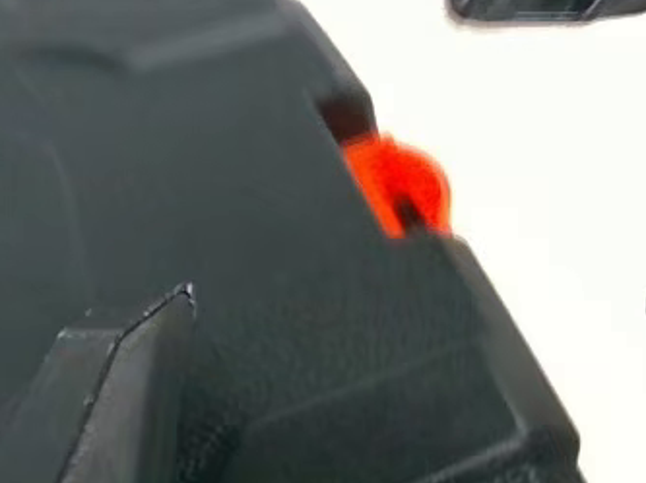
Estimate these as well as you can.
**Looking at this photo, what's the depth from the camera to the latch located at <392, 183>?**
~13.8 cm

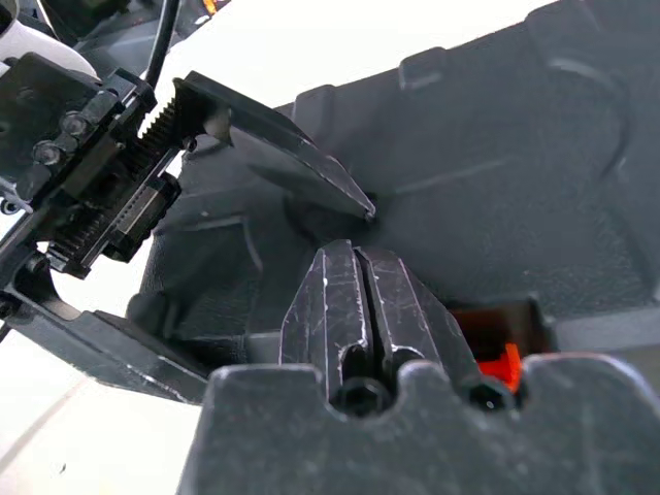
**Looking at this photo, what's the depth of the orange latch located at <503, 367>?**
~9.5 cm

